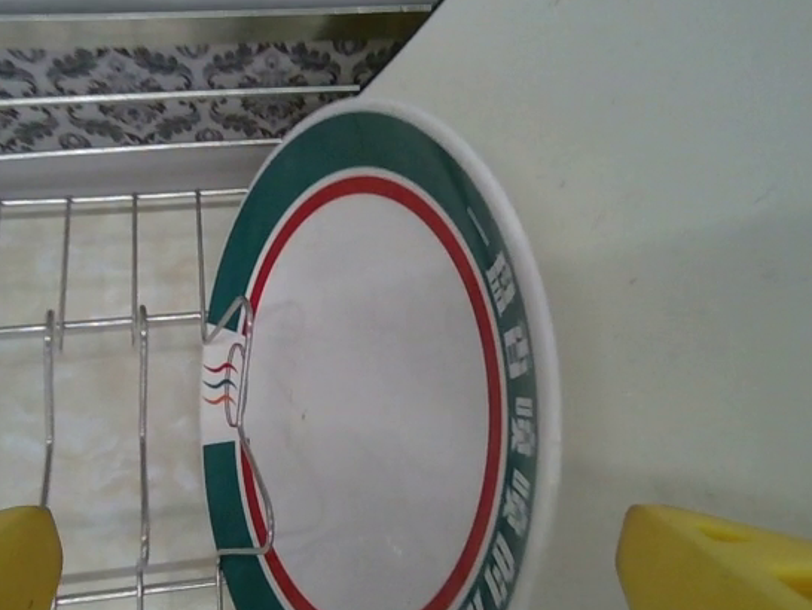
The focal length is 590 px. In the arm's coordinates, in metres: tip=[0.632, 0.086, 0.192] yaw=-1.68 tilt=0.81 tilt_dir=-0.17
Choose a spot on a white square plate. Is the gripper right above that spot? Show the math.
White square plate: at (374, 412)
Where the gripper would land: (317, 535)
Error right in the image ≈ 0.015 m
Error up in the image ≈ 0.033 m
Image right, in the arm's axes = (cos(yaw), sin(yaw)) = (cos(-1.68), sin(-1.68)) = (-0.109, -0.994)
Image up, in the arm's axes = (-sin(yaw), cos(yaw)) = (0.994, -0.109)
Move = error right · image right + error up · image up = 0.015 · (-0.109, -0.994) + 0.033 · (0.994, -0.109) = (0.031, -0.019) m
New position = tip + move = (0.632, 0.086) + (0.031, -0.019) = (0.663, 0.067) m
Length of the move = √(0.031² + (-0.019)²) = 0.036 m
Lined up (within 0.02 m)? 0.036 ≥ 0.02, so no
